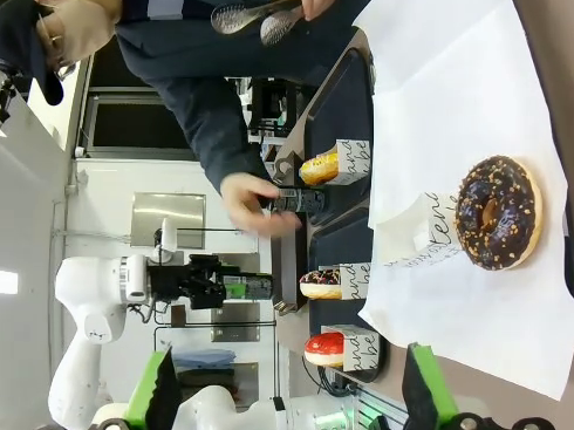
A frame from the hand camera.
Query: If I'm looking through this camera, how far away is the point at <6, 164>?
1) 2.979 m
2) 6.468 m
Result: 1)
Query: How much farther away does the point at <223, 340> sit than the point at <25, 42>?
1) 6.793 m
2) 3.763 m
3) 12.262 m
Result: 2)
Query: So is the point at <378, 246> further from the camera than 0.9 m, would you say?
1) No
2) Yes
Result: 1)
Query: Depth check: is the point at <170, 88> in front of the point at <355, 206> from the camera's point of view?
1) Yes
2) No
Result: 2)
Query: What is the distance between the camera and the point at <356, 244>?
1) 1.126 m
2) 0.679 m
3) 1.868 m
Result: 2)
